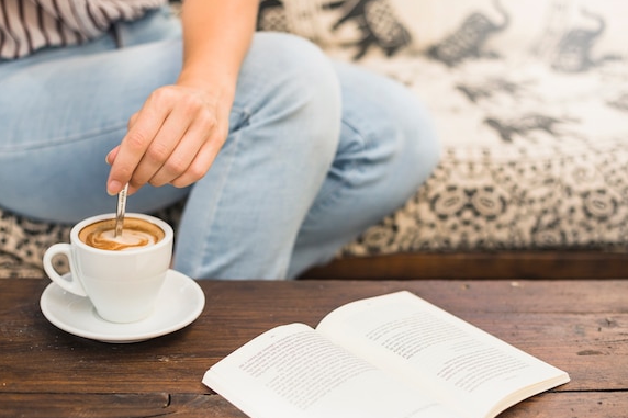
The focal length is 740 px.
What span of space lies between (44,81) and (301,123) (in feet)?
1.08

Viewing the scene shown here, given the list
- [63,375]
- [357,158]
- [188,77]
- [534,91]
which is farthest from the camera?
[534,91]

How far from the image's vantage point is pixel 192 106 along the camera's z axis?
0.69m

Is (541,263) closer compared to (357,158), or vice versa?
(357,158)

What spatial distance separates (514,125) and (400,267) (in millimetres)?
337

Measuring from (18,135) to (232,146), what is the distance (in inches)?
10.5

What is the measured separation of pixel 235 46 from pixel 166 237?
12.1 inches

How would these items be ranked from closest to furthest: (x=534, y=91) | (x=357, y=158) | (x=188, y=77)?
(x=188, y=77) < (x=357, y=158) < (x=534, y=91)

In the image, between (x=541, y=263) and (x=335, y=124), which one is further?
(x=541, y=263)

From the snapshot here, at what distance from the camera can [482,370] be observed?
2.04 ft

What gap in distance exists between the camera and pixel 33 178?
0.92 metres

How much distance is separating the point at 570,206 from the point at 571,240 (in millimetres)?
64

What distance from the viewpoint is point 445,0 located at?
163cm

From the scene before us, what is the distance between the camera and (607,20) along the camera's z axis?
1.68 m

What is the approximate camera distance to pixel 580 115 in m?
1.39

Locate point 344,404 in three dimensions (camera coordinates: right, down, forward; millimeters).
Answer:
(23, 147, 556)

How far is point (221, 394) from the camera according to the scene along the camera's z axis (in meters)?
0.57

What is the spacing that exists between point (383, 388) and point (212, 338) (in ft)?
0.54

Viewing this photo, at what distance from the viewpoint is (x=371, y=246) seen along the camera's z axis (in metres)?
1.23

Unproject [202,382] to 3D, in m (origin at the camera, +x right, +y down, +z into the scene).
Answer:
(-0.09, 0.14, 0.58)

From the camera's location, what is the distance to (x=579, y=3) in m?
1.67

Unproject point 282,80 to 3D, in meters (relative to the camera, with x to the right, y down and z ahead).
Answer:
(-0.04, -0.15, 0.88)

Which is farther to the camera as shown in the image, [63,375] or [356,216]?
[356,216]
